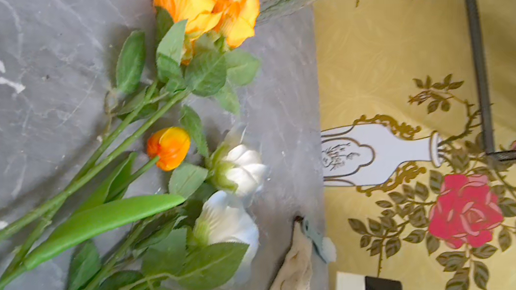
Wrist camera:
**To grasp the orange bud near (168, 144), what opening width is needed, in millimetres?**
34 millimetres

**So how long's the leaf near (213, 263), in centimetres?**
5.5 centimetres

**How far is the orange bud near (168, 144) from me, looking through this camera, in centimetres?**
28.8 centimetres

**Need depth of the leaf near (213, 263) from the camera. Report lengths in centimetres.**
26.8 centimetres

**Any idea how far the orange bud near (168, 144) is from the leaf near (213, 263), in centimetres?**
10.2 centimetres

